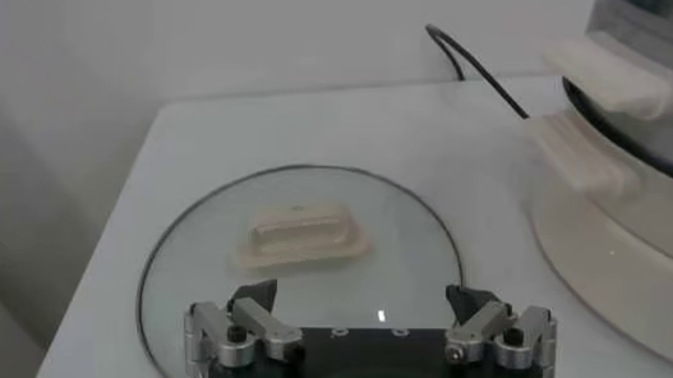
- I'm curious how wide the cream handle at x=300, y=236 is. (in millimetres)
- 45 mm
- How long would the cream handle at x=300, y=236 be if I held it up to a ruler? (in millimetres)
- 93 mm
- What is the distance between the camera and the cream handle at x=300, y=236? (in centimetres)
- 34 cm
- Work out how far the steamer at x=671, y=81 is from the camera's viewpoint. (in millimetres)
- 218 mm
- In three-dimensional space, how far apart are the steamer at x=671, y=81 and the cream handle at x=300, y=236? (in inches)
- 10 in
